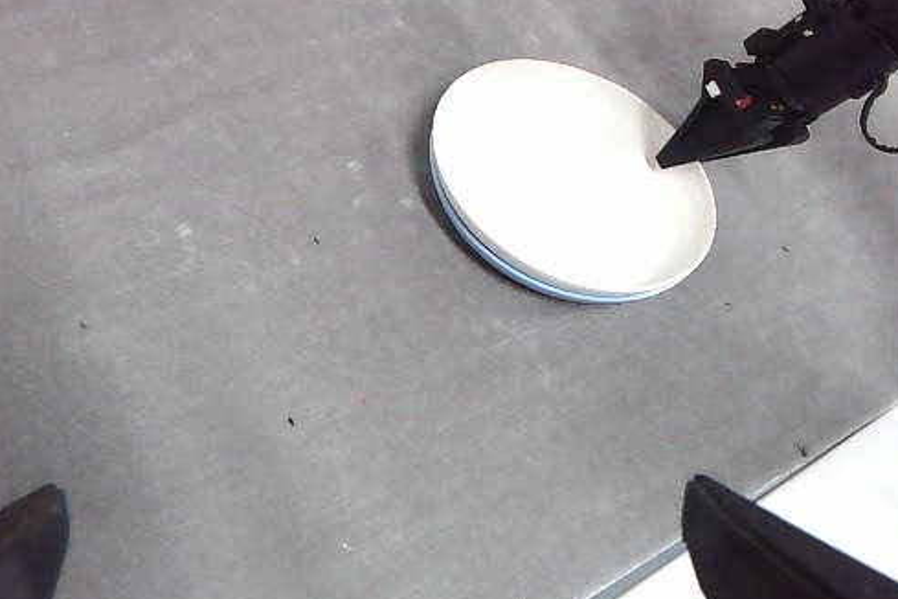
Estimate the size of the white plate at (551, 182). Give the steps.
Physical size ≈ 19.9 cm
Opposite edges: (436, 118), (706, 253)
Apparent size = √((706 − 436)² + (253 − 118)²) = 302 px
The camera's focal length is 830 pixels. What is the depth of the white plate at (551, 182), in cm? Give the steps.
Depth = focal length × physical size / apparent size = 830 × 19.9 / 302 = 54.7 cm
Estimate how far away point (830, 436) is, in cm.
53.1
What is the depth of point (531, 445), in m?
0.476
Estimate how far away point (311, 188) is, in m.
0.532
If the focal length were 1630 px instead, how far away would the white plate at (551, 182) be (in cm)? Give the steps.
Depth = focal length × physical size / apparent size = 1630 × 19.9 / 302 = 107.4 cm
